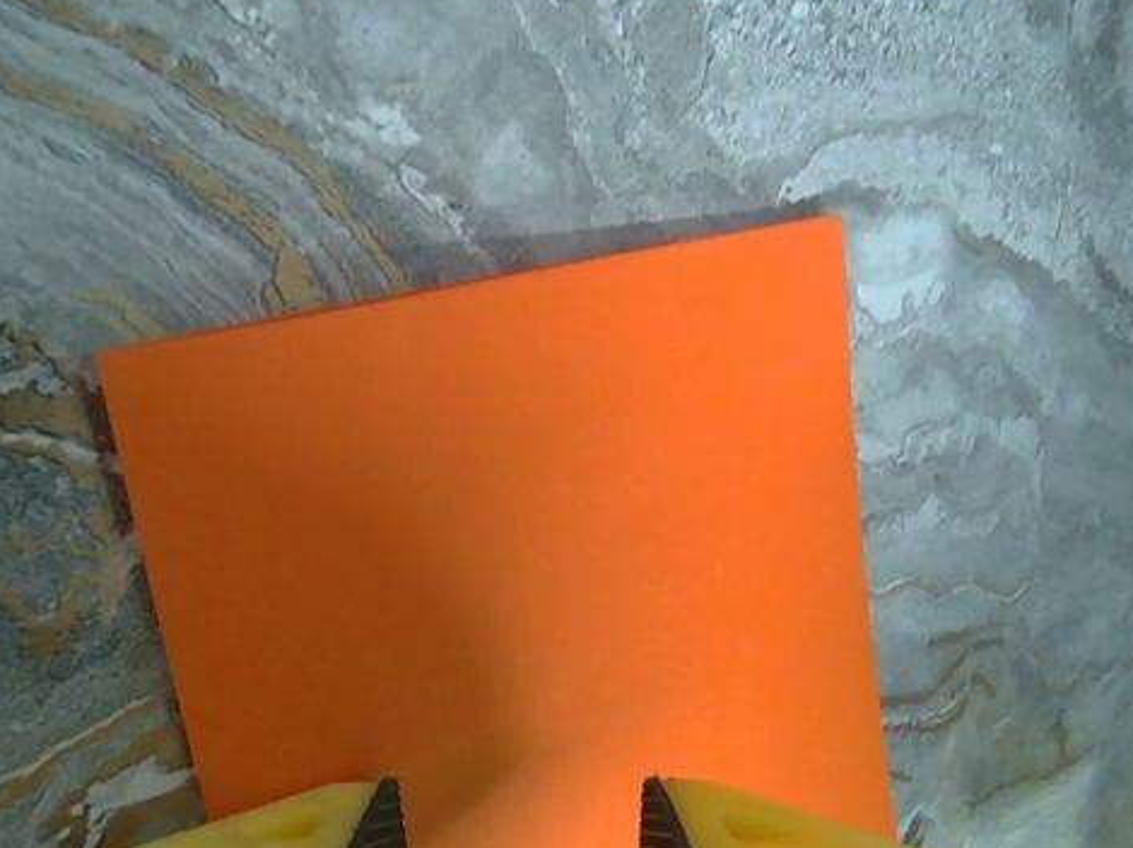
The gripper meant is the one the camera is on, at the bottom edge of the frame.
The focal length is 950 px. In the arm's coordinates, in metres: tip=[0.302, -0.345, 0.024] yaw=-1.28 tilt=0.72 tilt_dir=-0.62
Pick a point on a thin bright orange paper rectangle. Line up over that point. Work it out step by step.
Thin bright orange paper rectangle: at (495, 550)
Where the gripper would land: (471, 803)
Error right in the picture ≈ 0.002 m
Error up in the picture ≈ 0.028 m
Picture right, in the arm's axes = (cos(yaw), sin(yaw)) = (cos(-1.28), sin(-1.28)) = (0.287, -0.958)
Picture up, in the arm's axes = (-sin(yaw), cos(yaw)) = (0.958, 0.287)
Move = error right * picture right + error up * picture up = 0.002 * (0.287, -0.958) + 0.028 * (0.958, 0.287) = (0.027, 0.006) m
New position = tip + move = (0.302, -0.345) + (0.027, 0.006) = (0.329, -0.339) m
Distance to move = sqrt(0.027^2 + 0.006^2) = 0.028 m
Already lined up (within 0.02 m)? 0.028 >= 0.02, so no
